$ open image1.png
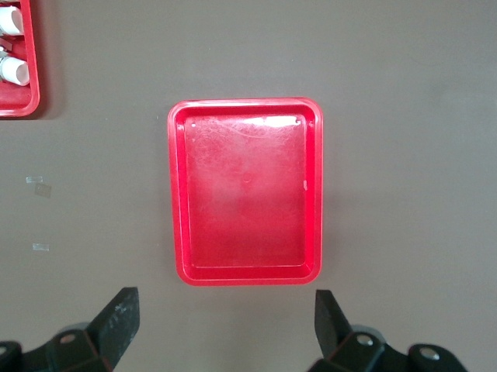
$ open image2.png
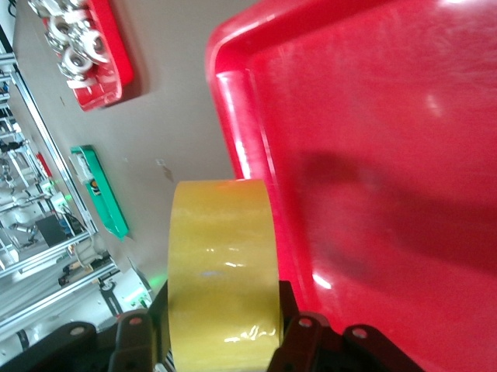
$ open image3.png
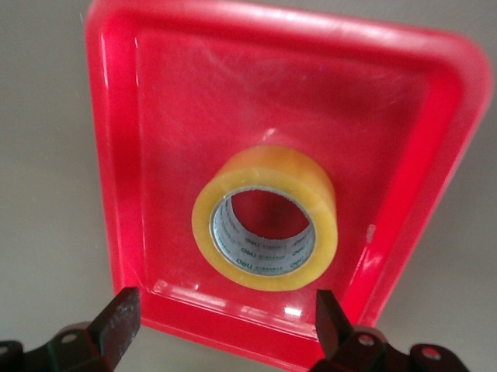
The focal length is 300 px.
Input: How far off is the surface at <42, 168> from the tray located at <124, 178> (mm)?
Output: roughly 115 millimeters
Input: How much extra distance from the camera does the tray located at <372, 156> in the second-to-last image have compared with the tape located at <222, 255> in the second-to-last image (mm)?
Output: roughly 68 millimeters
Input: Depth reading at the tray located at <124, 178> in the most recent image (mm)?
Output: roughly 274 millimeters
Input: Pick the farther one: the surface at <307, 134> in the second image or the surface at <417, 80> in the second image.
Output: the surface at <307, 134> in the second image
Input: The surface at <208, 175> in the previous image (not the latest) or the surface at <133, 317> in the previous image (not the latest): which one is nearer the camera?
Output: the surface at <133, 317> in the previous image (not the latest)
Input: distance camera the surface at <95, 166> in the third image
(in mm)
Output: roughly 299 millimeters
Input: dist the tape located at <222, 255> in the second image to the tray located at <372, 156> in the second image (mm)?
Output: roughly 127 millimeters
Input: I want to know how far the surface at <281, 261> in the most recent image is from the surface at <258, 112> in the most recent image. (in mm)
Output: roughly 126 millimeters
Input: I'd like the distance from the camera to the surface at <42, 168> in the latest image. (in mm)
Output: roughly 317 millimeters
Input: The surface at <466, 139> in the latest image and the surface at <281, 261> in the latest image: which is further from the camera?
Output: the surface at <281, 261> in the latest image
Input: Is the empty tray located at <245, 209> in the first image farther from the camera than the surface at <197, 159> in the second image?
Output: yes
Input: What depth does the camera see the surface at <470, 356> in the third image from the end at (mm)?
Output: roughly 597 millimeters
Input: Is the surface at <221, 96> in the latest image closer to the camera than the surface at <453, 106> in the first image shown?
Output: yes
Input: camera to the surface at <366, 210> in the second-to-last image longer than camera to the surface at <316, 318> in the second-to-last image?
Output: yes
